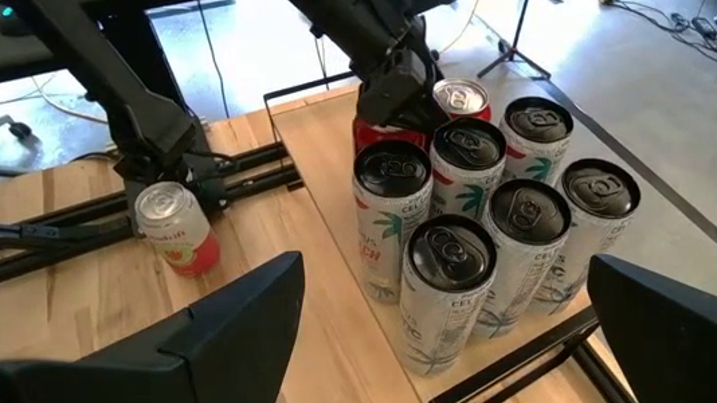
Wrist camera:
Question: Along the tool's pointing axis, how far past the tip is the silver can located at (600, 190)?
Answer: 18.9 cm

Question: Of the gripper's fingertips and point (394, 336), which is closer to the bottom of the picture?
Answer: Point (394, 336)

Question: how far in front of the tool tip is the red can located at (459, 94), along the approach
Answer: 32.1 cm

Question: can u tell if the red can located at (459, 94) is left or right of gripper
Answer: Right

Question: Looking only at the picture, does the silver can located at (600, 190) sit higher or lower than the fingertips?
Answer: Higher

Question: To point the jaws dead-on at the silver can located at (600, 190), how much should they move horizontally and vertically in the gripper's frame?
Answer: 11.7 cm to the right, 4.7 cm down

